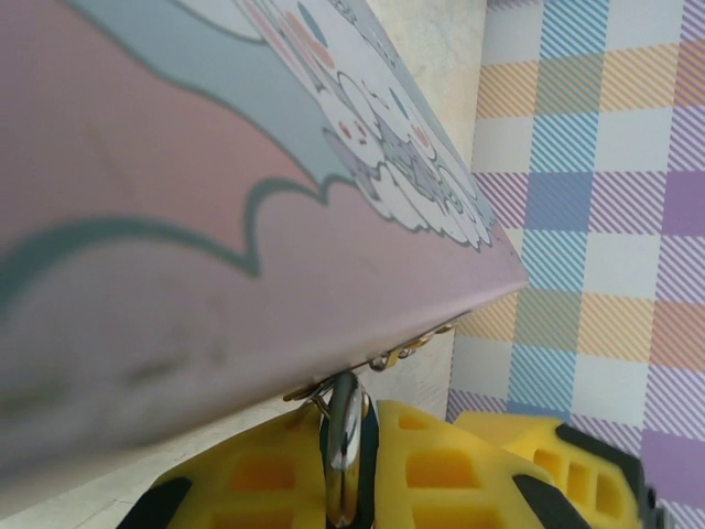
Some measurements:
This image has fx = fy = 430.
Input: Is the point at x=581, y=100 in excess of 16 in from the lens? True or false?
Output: true
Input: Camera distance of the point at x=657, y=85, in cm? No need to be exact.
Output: About 60 cm from the camera.
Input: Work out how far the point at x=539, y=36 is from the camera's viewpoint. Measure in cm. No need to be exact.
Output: About 67 cm from the camera.
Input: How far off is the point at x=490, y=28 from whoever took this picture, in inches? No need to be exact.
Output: I'd say 28 in.
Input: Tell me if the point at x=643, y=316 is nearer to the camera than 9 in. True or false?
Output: false
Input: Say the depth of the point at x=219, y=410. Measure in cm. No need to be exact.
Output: Approximately 5 cm.
